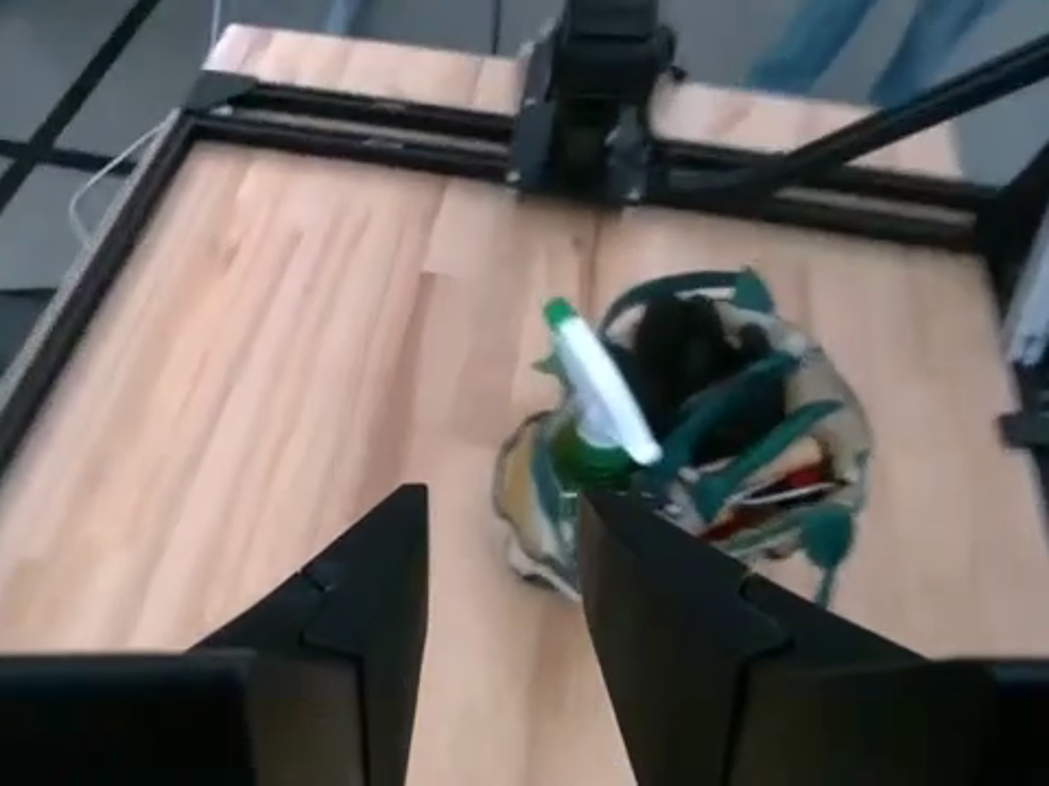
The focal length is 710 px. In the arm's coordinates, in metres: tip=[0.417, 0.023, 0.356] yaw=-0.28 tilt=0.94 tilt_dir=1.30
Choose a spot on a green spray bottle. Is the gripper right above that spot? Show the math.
Green spray bottle: at (597, 409)
Where the gripper would land: (465, 778)
Error right in the picture ≈ 0.062 m
Error up in the picture ≈ 0.140 m
Picture right, in the arm's axes = (cos(yaw), sin(yaw)) = (cos(-0.28), sin(-0.28)) = (0.961, -0.276)
Picture up, in the arm's axes = (-sin(yaw), cos(yaw)) = (0.276, 0.961)
Move = error right · picture right + error up · picture up = 0.062 · (0.961, -0.276) + 0.140 · (0.276, 0.961) = (0.098, 0.117) m
Target = tip + move = (0.417, 0.023) + (0.098, 0.117) = (0.515, 0.140) m
Length of the move = √(0.098² + 0.117²) = 0.153 m
Lined up (within 0.02 m)? 0.153 ≥ 0.02, so no
